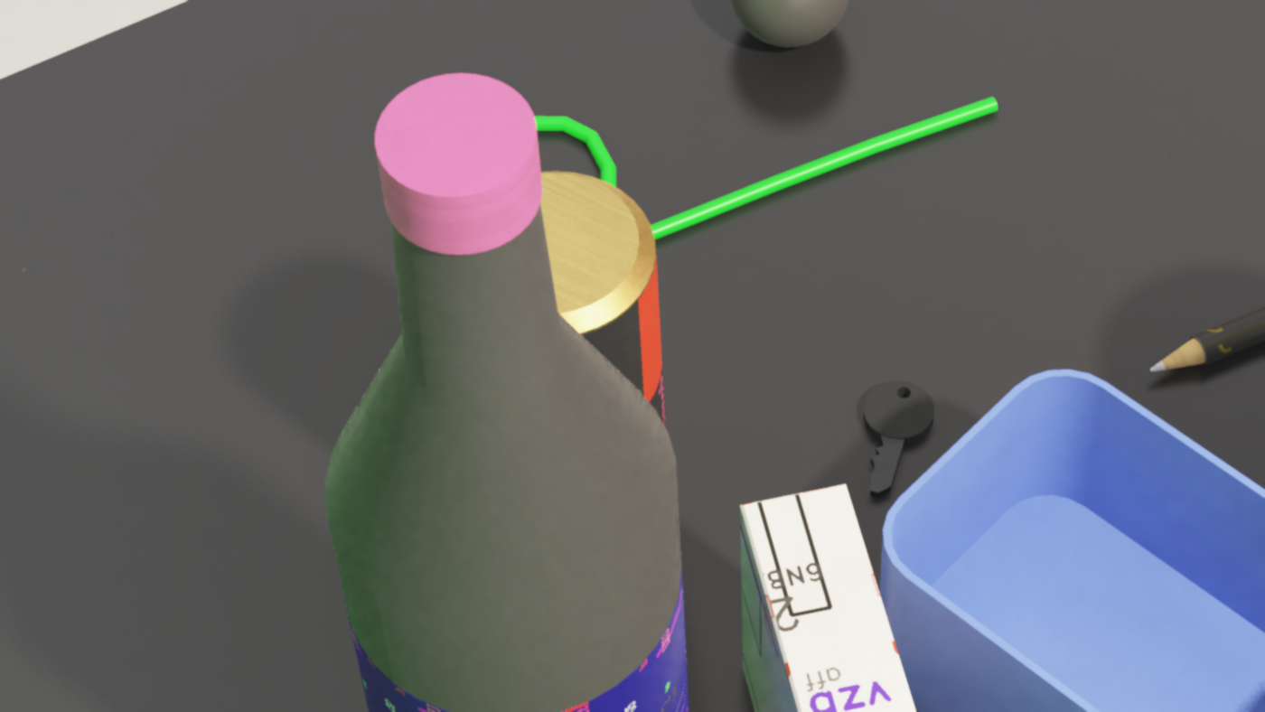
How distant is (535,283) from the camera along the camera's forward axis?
0.589m

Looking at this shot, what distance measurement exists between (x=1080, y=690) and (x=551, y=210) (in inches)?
7.90

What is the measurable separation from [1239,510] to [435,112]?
1.061 ft

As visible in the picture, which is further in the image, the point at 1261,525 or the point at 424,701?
the point at 1261,525

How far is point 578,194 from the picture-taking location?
0.772 meters

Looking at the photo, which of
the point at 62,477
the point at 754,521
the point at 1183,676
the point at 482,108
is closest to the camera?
the point at 482,108

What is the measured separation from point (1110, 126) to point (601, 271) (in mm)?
256

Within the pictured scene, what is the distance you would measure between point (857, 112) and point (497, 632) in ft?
1.199

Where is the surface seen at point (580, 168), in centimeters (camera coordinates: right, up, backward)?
(-1.6, 5.8, -95.2)

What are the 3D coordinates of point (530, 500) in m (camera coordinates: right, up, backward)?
(-0.021, -0.029, -0.621)

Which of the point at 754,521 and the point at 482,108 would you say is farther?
the point at 754,521

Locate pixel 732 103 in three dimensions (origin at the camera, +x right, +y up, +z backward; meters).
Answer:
(0.031, 0.080, -0.965)

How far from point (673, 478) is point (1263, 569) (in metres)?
0.232

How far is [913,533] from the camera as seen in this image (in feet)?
2.689

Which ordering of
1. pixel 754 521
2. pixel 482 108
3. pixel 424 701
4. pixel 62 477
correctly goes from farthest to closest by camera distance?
pixel 62 477, pixel 754 521, pixel 424 701, pixel 482 108

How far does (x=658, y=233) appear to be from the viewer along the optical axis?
3.055ft

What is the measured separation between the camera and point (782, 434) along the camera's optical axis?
889 mm

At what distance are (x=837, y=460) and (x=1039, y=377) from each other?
82 mm

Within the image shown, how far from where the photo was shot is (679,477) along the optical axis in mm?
882

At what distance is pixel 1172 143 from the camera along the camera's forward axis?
0.949 meters

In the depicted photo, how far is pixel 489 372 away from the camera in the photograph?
600 millimetres

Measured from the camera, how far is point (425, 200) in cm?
55.9

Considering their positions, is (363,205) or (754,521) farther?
(363,205)
